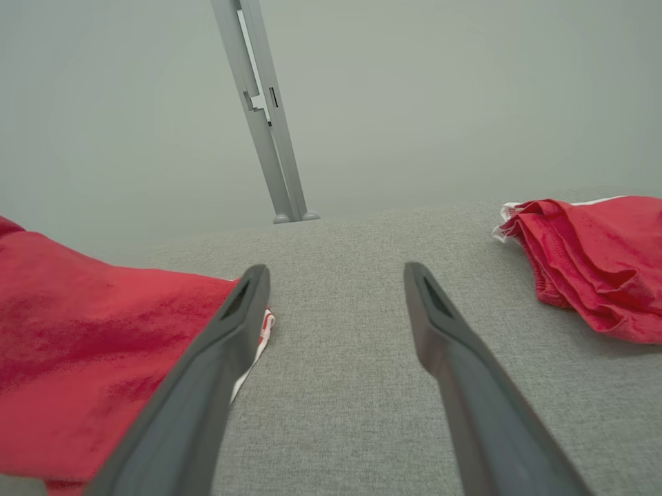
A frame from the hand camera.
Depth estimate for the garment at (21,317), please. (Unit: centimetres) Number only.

18.3

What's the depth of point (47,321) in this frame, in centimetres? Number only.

19.1

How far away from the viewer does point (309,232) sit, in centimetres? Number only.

41.0

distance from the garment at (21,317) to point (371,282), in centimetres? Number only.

24.1

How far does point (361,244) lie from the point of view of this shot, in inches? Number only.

14.3

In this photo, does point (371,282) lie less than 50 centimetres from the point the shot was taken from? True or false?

true

